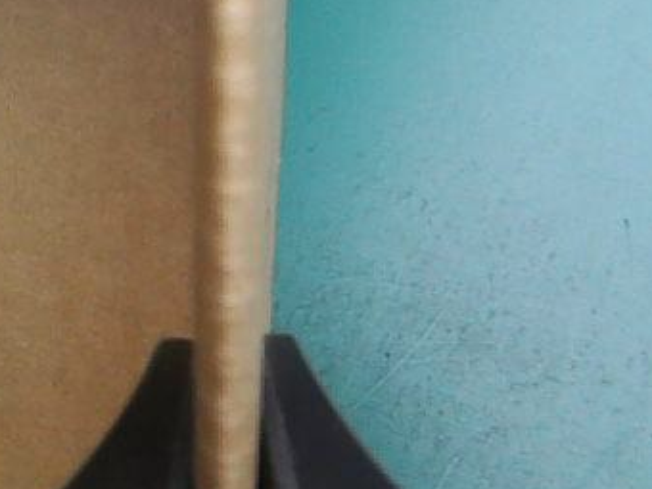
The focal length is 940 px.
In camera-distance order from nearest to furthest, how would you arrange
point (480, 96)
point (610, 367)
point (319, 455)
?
point (319, 455)
point (610, 367)
point (480, 96)

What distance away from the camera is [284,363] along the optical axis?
11.2 cm

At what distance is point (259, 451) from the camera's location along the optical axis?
3.68 inches

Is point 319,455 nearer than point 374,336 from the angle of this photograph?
Yes

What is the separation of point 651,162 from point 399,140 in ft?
0.358

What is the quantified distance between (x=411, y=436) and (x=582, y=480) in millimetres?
67

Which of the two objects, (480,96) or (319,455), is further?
(480,96)

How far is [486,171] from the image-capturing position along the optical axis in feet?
1.461

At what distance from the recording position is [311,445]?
0.094 m

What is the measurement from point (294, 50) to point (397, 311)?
14.4 cm

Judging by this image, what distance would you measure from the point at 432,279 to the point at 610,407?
0.283 feet

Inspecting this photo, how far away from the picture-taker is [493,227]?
43.6 cm

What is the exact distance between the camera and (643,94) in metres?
0.450

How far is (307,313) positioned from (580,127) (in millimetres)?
151

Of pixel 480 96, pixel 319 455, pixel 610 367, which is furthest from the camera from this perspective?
pixel 480 96

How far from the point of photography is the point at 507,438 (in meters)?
0.407

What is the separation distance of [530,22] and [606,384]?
17.4cm

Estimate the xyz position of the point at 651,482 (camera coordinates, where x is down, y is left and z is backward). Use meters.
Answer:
(0.091, -0.124, -0.397)

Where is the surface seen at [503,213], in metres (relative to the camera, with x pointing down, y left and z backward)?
(-0.014, -0.079, -0.438)

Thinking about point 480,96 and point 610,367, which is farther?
point 480,96

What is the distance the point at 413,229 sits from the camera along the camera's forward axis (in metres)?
0.440

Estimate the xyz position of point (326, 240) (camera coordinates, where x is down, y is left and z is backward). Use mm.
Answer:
(-2, 0, -442)

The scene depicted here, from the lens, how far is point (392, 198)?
445mm
